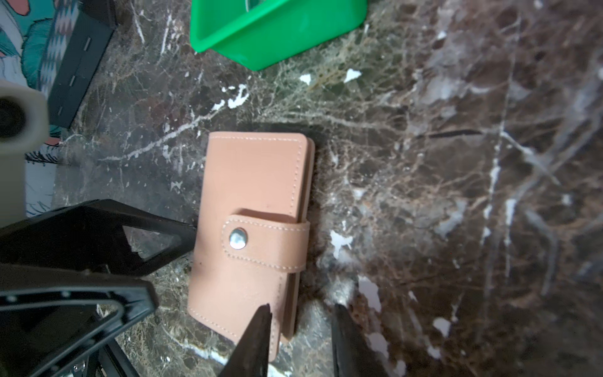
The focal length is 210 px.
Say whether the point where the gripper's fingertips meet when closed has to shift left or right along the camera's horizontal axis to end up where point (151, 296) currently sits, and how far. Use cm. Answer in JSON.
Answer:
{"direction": "left", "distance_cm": 7.0}

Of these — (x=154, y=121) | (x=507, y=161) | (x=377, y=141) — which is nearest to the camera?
(x=507, y=161)

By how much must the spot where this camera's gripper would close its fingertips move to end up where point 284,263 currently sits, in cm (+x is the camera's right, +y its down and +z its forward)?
(-0.6, -2.1, 0.3)

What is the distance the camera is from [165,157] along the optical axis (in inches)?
8.06

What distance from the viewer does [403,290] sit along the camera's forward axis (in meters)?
0.090

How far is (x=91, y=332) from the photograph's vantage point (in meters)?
0.095

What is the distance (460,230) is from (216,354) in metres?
0.166

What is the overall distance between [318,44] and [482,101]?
0.084 metres

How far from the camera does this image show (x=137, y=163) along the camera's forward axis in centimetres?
23.8

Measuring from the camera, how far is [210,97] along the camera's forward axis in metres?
0.171

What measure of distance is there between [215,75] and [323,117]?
0.109 m

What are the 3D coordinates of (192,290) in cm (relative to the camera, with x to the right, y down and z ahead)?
(-6.8, 5.6, 13.4)

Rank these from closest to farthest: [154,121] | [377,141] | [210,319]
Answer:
[377,141]
[210,319]
[154,121]

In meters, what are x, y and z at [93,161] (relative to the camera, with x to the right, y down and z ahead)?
(-0.314, -0.050, 0.321)

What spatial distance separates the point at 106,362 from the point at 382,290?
0.336m

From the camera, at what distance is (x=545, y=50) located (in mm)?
72

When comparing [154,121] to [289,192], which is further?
[154,121]

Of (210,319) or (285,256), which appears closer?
(285,256)

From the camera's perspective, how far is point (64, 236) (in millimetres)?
136

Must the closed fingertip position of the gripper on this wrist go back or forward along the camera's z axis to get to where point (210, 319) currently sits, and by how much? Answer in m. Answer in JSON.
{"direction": "forward", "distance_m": 0.028}

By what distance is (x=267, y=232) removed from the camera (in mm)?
99

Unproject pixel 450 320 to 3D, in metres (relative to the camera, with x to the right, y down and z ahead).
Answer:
(0.058, 0.045, 0.081)

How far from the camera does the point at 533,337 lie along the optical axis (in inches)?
2.71

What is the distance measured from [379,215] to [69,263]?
0.194 m

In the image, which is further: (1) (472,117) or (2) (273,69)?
(2) (273,69)

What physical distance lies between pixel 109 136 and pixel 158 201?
0.169 m

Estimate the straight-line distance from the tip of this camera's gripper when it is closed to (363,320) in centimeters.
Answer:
3.1
